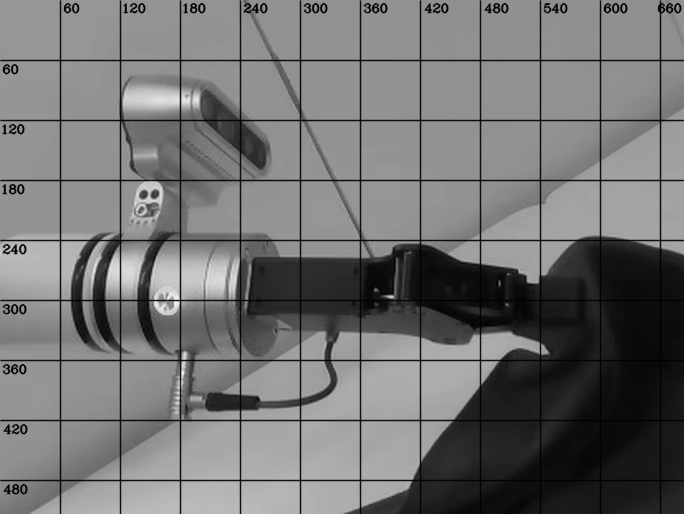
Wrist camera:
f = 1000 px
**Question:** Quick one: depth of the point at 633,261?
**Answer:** roughly 51.6 cm

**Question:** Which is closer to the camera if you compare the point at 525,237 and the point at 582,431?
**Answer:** the point at 582,431

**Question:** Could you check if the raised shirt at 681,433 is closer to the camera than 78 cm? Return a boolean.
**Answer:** true

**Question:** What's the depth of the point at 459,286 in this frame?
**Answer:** roughly 45.5 cm

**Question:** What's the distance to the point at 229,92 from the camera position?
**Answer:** roughly 84.3 cm

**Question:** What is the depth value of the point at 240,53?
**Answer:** roughly 84.1 cm

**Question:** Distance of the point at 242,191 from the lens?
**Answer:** roughly 86.2 cm

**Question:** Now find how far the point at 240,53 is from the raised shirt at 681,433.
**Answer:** roughly 50.7 cm

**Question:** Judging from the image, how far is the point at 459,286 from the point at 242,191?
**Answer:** roughly 43.6 cm

